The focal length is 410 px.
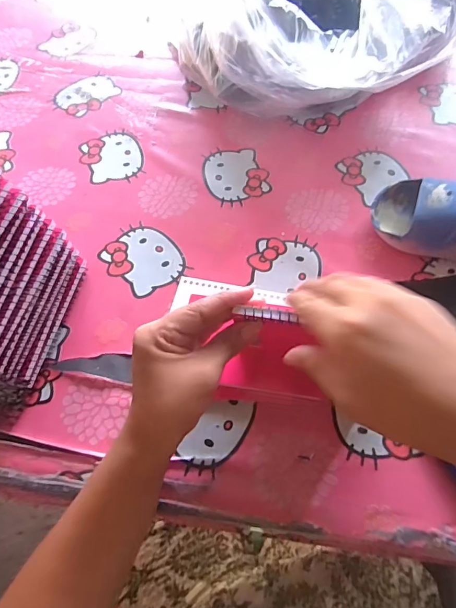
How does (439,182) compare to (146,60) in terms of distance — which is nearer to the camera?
(439,182)

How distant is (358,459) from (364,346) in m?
0.173

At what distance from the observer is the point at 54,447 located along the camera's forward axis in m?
0.364

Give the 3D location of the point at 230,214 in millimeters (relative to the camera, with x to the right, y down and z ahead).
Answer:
(5, -103, 450)

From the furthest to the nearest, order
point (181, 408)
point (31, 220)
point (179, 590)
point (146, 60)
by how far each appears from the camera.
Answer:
1. point (146, 60)
2. point (179, 590)
3. point (31, 220)
4. point (181, 408)

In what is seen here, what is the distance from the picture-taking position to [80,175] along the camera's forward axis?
1.617 feet

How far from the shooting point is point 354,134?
1.580 ft

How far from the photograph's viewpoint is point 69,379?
38.8cm

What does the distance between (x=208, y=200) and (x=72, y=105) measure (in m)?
0.257

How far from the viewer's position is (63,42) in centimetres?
61.1

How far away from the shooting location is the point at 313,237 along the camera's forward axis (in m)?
0.427

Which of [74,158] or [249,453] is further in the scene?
[74,158]

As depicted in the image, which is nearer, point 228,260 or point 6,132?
point 228,260

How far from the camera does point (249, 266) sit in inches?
16.48

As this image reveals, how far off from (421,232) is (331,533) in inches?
10.62

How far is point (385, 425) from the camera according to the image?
0.204 meters

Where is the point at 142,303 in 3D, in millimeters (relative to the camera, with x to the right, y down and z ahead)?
(-83, -4, 416)

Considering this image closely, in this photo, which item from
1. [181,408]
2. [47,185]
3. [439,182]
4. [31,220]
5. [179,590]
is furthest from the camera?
[47,185]

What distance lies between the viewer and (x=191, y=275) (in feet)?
1.380

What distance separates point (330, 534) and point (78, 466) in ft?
0.673

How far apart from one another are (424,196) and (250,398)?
25.7 cm

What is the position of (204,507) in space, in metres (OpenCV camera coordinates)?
(-0.016, 0.153, 0.335)

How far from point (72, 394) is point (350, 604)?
331 mm
